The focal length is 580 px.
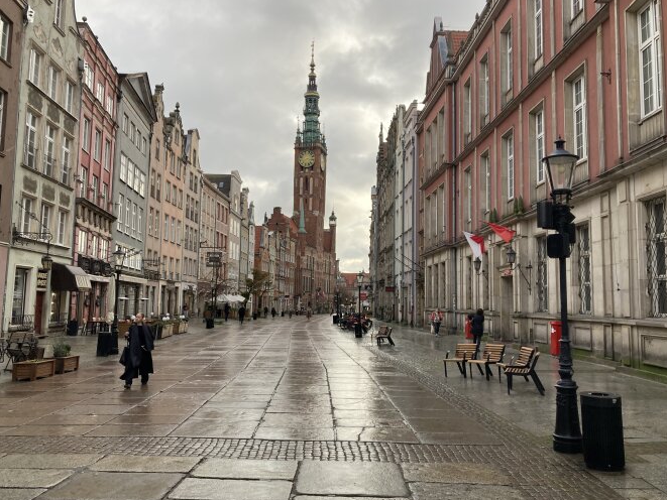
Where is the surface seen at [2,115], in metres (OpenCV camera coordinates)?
(-13.10, -5.33, 22.89)

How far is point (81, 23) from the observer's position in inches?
1267

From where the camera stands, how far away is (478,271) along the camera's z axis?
29.4 m

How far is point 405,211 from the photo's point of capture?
56525 millimetres

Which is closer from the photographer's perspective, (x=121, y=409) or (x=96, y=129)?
(x=121, y=409)

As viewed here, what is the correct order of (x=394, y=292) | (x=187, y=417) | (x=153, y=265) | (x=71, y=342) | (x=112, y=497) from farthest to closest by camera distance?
(x=394, y=292) → (x=153, y=265) → (x=71, y=342) → (x=187, y=417) → (x=112, y=497)

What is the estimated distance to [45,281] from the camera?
89.2 ft

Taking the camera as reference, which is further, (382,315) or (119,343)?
(382,315)

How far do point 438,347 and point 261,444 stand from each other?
18.2 metres

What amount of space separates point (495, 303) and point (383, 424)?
18.7 m

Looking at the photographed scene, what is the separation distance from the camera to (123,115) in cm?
4066

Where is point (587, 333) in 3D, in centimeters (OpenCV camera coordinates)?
(768, 252, 1734)

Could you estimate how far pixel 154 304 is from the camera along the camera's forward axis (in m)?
49.0

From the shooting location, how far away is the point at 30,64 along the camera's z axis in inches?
993

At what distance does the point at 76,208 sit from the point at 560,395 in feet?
97.5

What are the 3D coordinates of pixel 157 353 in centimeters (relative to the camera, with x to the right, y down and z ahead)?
(-636, 375, 2085)

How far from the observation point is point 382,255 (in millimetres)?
77218

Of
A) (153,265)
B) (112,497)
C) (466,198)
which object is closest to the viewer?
(112,497)

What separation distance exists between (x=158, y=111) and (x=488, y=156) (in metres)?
32.3

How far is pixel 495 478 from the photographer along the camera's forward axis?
605 centimetres

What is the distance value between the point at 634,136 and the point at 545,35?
351 inches

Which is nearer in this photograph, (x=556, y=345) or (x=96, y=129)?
(x=556, y=345)

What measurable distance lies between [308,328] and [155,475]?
1596 inches
